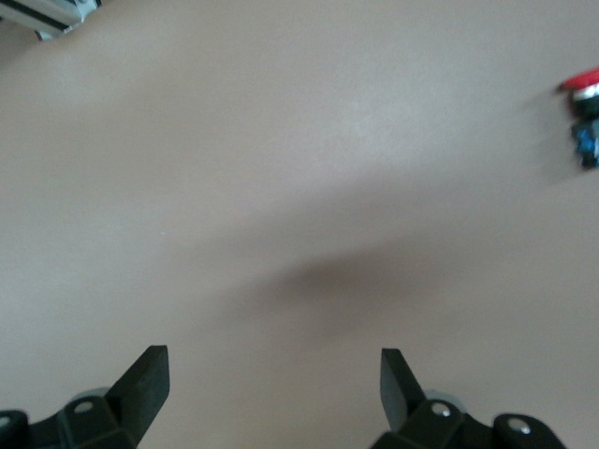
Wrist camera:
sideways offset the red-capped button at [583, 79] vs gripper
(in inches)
Best guess: 9.2 in to the right.

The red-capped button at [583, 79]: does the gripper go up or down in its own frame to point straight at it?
It's up.

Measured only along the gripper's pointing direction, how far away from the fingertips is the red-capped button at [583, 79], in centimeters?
13.7 cm.

